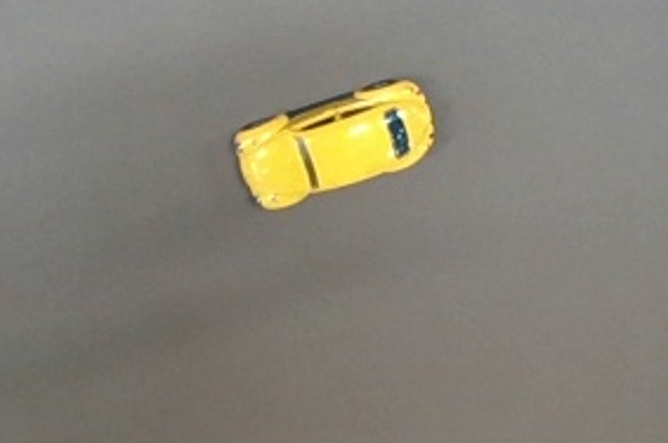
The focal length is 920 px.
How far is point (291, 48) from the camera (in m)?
0.49
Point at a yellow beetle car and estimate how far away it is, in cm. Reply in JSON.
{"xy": [376, 130], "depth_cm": 47.9}
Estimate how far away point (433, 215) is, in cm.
52.5
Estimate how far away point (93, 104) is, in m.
0.50
